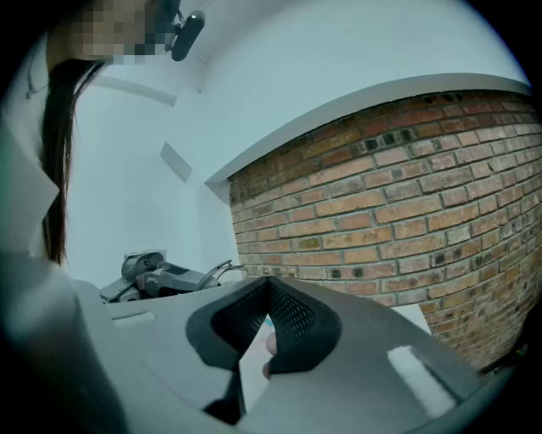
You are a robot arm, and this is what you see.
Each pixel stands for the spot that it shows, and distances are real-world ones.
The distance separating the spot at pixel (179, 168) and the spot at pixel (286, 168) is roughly 58.4 centimeters.
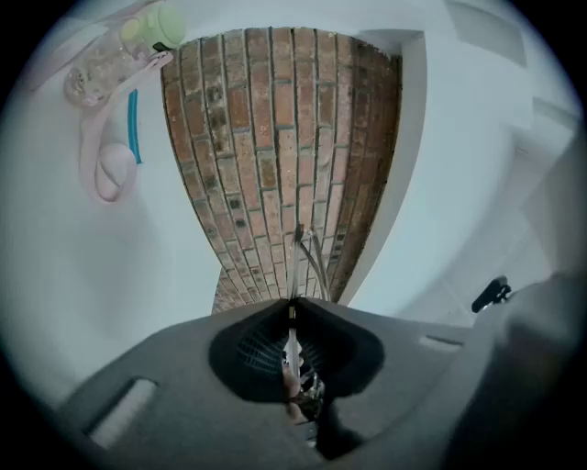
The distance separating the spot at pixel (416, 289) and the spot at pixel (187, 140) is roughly 160.5 centimeters.
